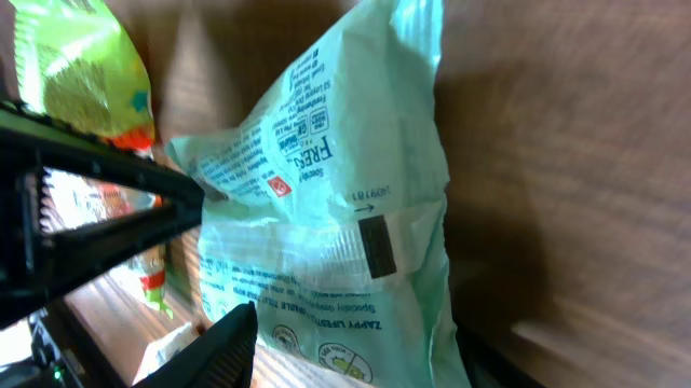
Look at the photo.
The span of the dark rectangle along its longest direction is 0.013 meters.
